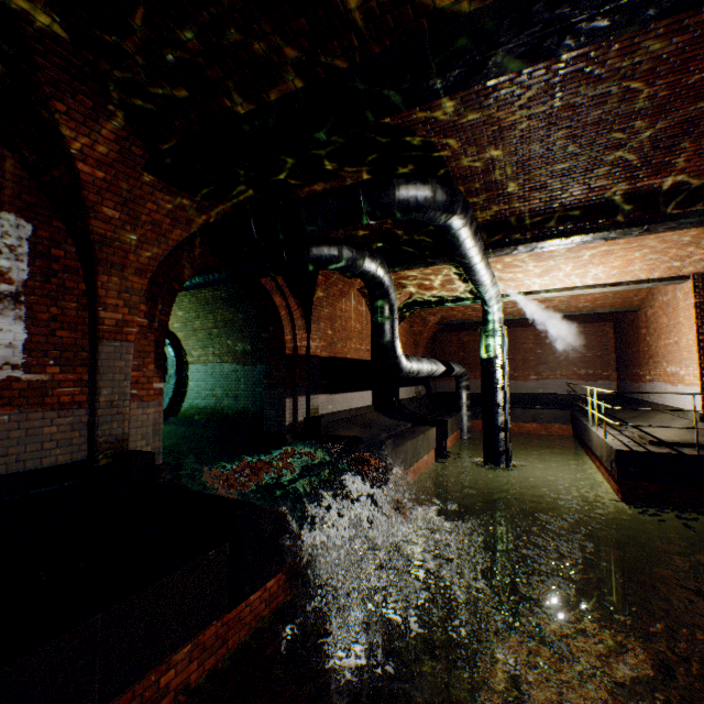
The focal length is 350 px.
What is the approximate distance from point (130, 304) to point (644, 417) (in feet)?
49.5

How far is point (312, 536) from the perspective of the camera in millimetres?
5109

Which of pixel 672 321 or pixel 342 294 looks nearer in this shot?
pixel 342 294

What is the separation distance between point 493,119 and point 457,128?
0.40m

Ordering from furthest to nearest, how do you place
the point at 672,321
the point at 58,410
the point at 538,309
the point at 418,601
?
the point at 538,309, the point at 672,321, the point at 418,601, the point at 58,410

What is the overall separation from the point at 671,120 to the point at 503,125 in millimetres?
2036

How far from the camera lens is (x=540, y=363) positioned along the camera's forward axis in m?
19.8

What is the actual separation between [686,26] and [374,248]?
213 inches

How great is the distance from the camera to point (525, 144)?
4.63 m

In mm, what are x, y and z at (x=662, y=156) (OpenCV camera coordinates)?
(4300, -2702, 4871)

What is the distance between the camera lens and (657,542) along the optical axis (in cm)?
781

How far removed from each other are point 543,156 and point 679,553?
8.80 m

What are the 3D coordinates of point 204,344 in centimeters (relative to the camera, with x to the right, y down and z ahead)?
(-452, -22, 1077)

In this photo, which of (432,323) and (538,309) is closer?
(538,309)

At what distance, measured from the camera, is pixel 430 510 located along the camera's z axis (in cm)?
1130

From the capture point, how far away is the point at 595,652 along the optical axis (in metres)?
8.12

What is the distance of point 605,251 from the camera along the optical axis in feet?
28.6

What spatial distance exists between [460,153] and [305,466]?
615 cm

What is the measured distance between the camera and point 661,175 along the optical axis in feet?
17.1

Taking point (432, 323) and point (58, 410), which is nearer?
point (58, 410)

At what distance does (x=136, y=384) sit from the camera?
5.15m

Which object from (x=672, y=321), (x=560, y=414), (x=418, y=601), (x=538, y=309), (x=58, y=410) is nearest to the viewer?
(x=58, y=410)

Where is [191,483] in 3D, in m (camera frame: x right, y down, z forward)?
(-2.74, 2.25, 6.03)
